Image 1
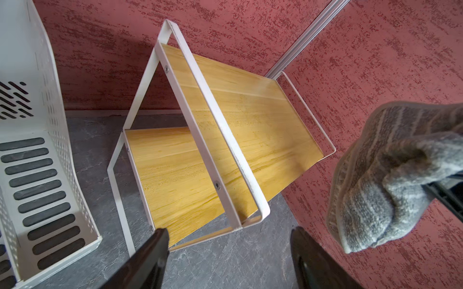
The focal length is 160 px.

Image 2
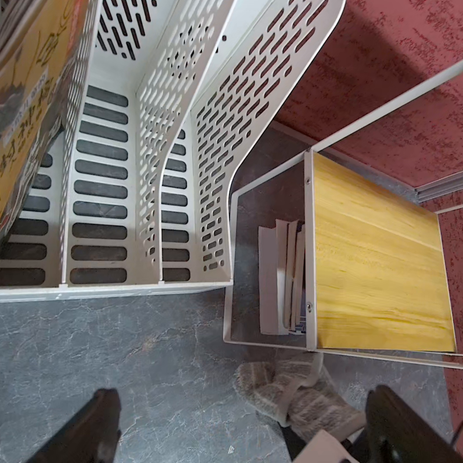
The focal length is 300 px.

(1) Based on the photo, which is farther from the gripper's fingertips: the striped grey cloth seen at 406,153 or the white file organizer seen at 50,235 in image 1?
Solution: The white file organizer.
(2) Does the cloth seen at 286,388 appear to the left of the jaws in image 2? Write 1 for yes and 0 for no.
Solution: 0
